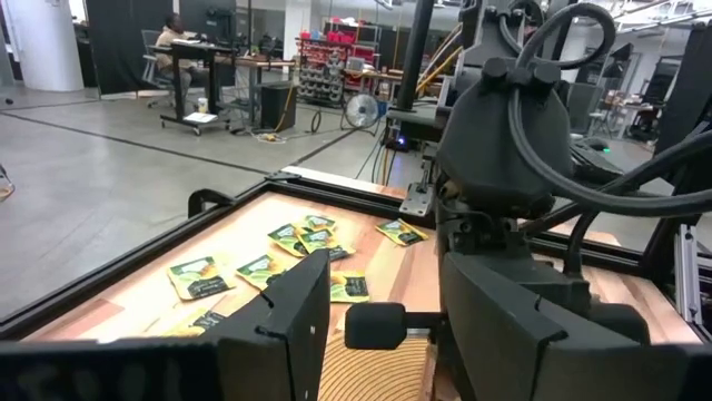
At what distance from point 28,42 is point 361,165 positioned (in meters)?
4.871

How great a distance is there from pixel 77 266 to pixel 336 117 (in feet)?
14.689

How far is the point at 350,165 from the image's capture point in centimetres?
381.4

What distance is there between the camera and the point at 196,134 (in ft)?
13.912

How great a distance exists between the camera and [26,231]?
2.031 metres

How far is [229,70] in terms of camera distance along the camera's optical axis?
4.653 metres

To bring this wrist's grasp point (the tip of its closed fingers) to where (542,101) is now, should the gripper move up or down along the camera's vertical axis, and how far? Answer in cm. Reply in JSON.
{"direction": "up", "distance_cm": 7.2}

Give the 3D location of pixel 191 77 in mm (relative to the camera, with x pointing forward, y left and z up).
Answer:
(4396, 2053, 1551)

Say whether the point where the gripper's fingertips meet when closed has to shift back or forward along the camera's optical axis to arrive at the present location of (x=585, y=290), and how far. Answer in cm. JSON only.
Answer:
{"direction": "forward", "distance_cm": 7.3}

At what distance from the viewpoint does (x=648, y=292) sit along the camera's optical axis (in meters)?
0.561

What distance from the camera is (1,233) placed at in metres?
1.993

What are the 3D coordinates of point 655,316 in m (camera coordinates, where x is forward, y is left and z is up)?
(0.504, -0.419, -0.160)

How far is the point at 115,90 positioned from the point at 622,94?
667.1cm

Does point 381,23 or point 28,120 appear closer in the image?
point 28,120

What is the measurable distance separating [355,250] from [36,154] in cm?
378.2

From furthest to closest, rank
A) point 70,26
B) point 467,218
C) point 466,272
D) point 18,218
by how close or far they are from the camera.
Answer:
point 70,26
point 18,218
point 467,218
point 466,272

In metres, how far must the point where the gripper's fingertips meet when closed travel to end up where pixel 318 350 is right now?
0.034

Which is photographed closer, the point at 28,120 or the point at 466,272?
the point at 466,272

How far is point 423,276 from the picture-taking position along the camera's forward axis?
53.1 centimetres

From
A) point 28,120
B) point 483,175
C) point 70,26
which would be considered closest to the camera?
point 483,175

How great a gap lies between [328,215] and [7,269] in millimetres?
1967

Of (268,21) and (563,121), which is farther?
(268,21)

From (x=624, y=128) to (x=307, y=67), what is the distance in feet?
14.036

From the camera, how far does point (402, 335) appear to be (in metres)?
0.228

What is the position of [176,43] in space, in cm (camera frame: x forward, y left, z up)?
(392.0, 200.6, 175.2)

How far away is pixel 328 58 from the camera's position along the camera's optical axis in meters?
5.440

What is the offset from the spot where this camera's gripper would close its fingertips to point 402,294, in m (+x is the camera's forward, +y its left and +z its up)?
(0.379, -0.048, -0.104)
